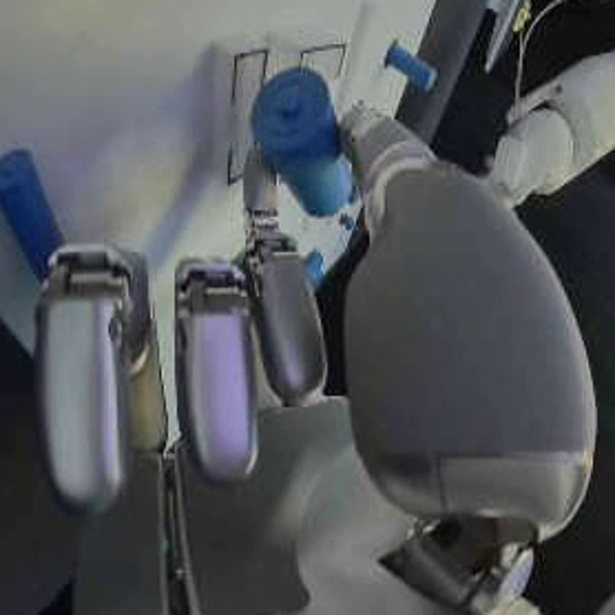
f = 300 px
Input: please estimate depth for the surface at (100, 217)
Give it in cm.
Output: 10.4 cm
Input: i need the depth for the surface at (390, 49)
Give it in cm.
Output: 20.1 cm
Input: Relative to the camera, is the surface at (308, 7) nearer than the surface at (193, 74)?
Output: No
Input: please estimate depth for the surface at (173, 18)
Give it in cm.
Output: 7.8 cm
